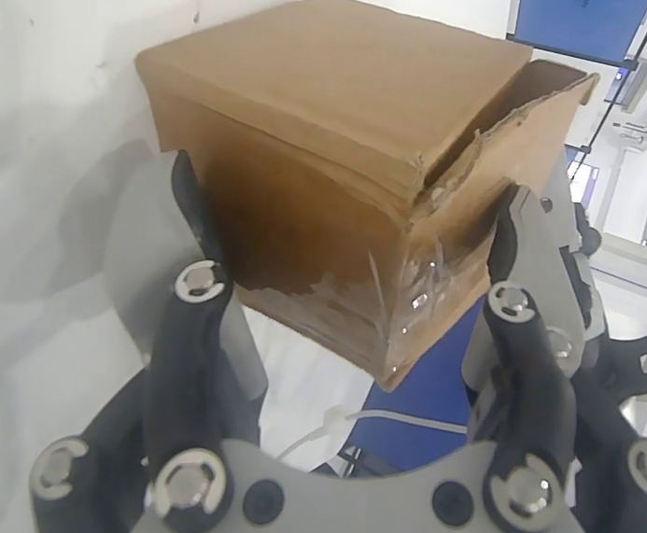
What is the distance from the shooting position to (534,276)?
0.326 feet

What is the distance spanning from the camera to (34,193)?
10.5 centimetres

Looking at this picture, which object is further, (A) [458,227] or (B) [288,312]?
(B) [288,312]

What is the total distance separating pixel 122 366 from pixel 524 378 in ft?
0.430

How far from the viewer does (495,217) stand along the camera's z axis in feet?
0.407

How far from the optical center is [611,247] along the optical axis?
5.385 meters

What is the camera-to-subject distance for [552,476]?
6.4 centimetres

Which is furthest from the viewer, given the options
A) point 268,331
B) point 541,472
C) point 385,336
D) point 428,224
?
point 268,331

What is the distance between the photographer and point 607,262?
5368 millimetres

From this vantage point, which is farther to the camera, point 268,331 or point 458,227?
point 268,331

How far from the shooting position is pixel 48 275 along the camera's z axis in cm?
11.9

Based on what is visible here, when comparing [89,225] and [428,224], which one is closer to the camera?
[428,224]

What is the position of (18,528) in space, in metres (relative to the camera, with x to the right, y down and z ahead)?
(-0.092, 0.079, 0.148)

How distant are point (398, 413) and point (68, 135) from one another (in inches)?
23.91

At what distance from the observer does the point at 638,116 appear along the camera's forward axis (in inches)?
224.92

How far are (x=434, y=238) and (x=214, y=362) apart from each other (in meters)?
0.052

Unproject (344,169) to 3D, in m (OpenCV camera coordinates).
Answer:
(0.004, -0.020, 0.090)

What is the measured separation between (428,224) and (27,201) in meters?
0.090

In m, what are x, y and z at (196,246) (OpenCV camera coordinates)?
(-0.028, -0.004, 0.101)

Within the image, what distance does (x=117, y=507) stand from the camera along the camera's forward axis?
80 millimetres

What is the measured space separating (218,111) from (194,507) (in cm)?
7.7

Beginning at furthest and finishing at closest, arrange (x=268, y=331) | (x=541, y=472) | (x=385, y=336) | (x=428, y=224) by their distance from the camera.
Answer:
(x=268, y=331) → (x=385, y=336) → (x=428, y=224) → (x=541, y=472)
